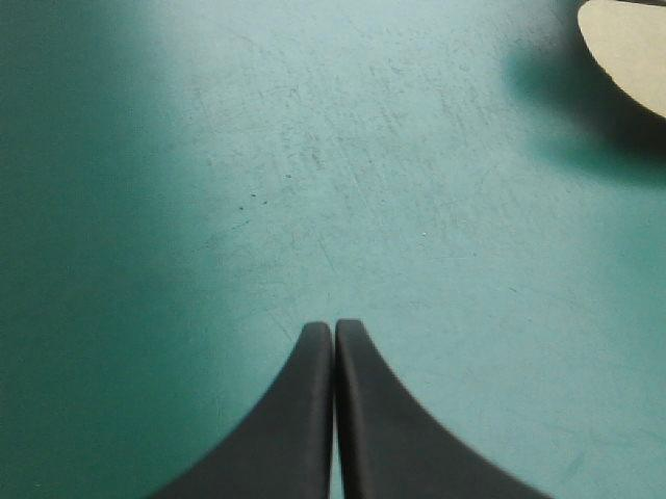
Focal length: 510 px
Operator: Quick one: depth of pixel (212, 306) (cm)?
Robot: Approximately 29.8 centimetres.
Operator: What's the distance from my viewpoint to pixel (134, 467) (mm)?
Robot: 246 millimetres or so.
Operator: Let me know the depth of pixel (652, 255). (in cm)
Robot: I'd estimate 33.0 centimetres.
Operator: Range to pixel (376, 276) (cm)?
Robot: Somewhere near 31.4 centimetres.
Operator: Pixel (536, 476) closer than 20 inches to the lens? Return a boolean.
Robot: True
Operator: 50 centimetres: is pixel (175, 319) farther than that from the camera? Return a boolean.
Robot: False
